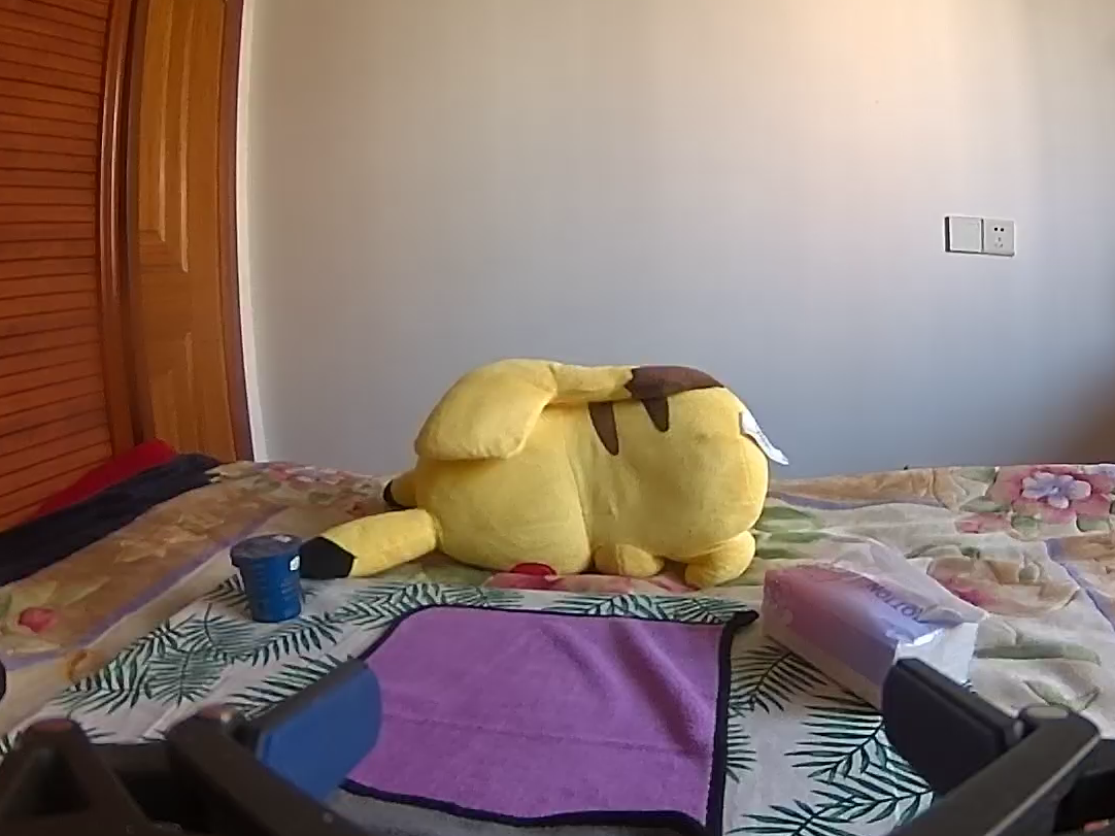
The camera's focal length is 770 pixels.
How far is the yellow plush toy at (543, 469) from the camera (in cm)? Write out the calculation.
True size ≈ 21.5 cm
Endpoints: (542, 563), (546, 362)
Apparent size = sqrt((546 - 542)^2 + (563 - 362)^2) = 201 px
Distance = focal length * true size / apparent size = 770 * 21.5 / 201 = 82.4 cm
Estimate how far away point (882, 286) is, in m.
1.650
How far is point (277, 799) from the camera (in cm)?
6.8
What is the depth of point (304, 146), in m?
1.780
